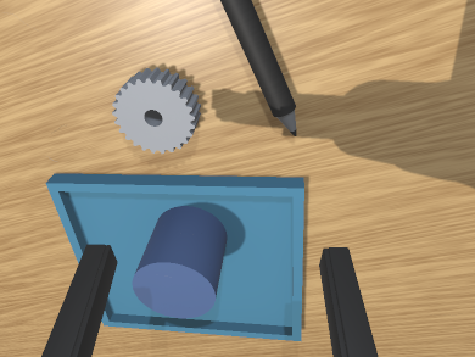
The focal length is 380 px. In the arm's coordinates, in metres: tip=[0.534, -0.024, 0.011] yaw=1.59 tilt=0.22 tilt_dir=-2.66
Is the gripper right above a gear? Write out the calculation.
Gear: pixel (162, 99)
Spot straight below the gripper: (245, 122)
Error right in the picture ≈ -0.041 m
Error up in the picture ≈ 0.020 m
Picture right, in the arm's axes = (cos(yaw), sin(yaw)) = (cos(1.59), sin(1.59)) = (-0.019, 1.000)
Picture up, in the arm's axes = (-sin(yaw), cos(yaw)) = (-1.000, -0.019)
Move = error right × picture right + error up × picture up = -0.041 × (-0.019, 1.000) + 0.020 × (-1.000, -0.019) = (-0.019, -0.041) m
Goal = tip + move = (0.534, -0.024) + (-0.019, -0.041) = (0.515, -0.065) m
Distance to move = √((-0.019)² + (-0.041)²) = 0.045 m
Lined up (within 0.02 m)? 0.045 ≥ 0.02, so no
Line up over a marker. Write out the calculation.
Marker: pixel (245, 21)
Spot straight below the gripper: (245, 122)
Error right in the picture ≈ 0.002 m
Error up in the picture ≈ 0.059 m
Picture right, in the arm's axes = (cos(yaw), sin(yaw)) = (cos(1.59), sin(1.59)) = (-0.019, 1.000)
Picture up, in the arm's axes = (-sin(yaw), cos(yaw)) = (-1.000, -0.019)
Move = error right × picture right + error up × picture up = 0.002 × (-0.019, 1.000) + 0.059 × (-1.000, -0.019) = (-0.059, 0.001) m
Goal = tip + move = (0.534, -0.024) + (-0.059, 0.001) = (0.475, -0.023) m
Distance to move = √((-0.059)² + 0.001²) = 0.059 m
Already lined up (within 0.02 m)? 0.059 ≥ 0.02, so no
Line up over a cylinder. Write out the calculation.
Cylinder: pixel (182, 263)
Spot straight below the gripper: (245, 122)
Error right in the picture ≈ -0.029 m
Error up in the picture ≈ -0.063 m
Picture right, in the arm's axes = (cos(yaw), sin(yaw)) = (cos(1.59), sin(1.59)) = (-0.019, 1.000)
Picture up, in the arm's axes = (-sin(yaw), cos(yaw)) = (-1.000, -0.019)
Move = error right × picture right + error up × picture up = -0.029 × (-0.019, 1.000) + (-0.063) × (-1.000, -0.019) = (0.064, -0.028) m
Goal = tip + move = (0.534, -0.024) + (0.064, -0.028) = (0.598, -0.052) m
Distance to move = √(0.064² + (-0.028)²) = 0.070 m
Already lined up (within 0.02 m)? 0.070 ≥ 0.02, so no
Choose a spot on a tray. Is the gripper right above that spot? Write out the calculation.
Tray: pixel (250, 254)
Spot straight below the gripper: (245, 122)
Error right in the picture ≈ 0.004 m
Error up in the picture ≈ -0.102 m
Picture right, in the arm's axes = (cos(yaw), sin(yaw)) = (cos(1.59), sin(1.59)) = (-0.019, 1.000)
Picture up, in the arm's axes = (-sin(yaw), cos(yaw)) = (-1.000, -0.019)
Move = error right × picture right + error up × picture up = 0.004 × (-0.019, 1.000) + (-0.102) × (-1.000, -0.019) = (0.102, 0.006) m
Goal = tip + move = (0.534, -0.024) + (0.102, 0.006) = (0.636, -0.018) m
Distance to move = √(0.102² + 0.006²) = 0.102 m
Lined up (within 0.02 m)? 0.102 ≥ 0.02, so no
